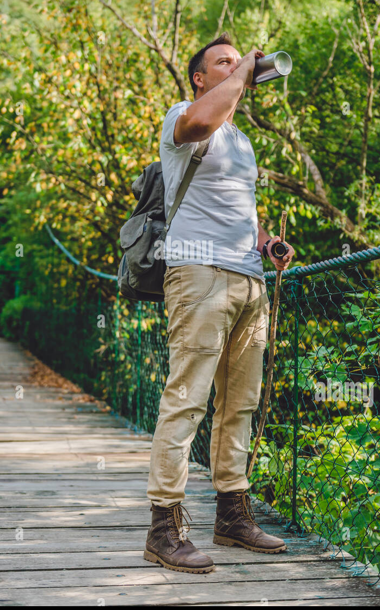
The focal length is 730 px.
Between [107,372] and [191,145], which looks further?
[107,372]

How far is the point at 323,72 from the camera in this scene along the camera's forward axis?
9691mm

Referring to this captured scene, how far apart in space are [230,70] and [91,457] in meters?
2.66

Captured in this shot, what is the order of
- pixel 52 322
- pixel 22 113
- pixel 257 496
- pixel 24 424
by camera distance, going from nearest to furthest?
pixel 257 496
pixel 24 424
pixel 22 113
pixel 52 322

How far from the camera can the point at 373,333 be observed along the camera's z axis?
14.7 feet

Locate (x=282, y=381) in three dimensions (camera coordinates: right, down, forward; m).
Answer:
(0.48, 0.39, 3.80)

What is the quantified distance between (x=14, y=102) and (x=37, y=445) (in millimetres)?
5486

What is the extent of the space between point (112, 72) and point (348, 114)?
10.4ft

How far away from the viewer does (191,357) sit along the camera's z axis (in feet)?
7.07

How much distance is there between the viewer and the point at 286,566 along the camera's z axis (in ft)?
7.38

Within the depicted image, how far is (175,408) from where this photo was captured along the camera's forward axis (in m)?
2.18

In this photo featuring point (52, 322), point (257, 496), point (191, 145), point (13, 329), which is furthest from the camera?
point (13, 329)

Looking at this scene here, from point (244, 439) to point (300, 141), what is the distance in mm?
6905

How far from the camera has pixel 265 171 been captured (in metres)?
6.52

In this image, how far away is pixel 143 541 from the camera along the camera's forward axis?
2507mm

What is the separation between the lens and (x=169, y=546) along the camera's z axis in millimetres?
2191

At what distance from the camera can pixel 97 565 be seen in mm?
2219

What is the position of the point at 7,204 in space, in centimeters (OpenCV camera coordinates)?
(-418, -231, 1660)

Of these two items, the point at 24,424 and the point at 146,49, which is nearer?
the point at 24,424

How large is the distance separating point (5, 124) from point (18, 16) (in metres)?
5.63

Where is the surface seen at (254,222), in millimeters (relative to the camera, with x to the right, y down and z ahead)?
(204, -262, 2298)

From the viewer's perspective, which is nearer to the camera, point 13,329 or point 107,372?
point 107,372

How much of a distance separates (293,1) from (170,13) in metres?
9.06
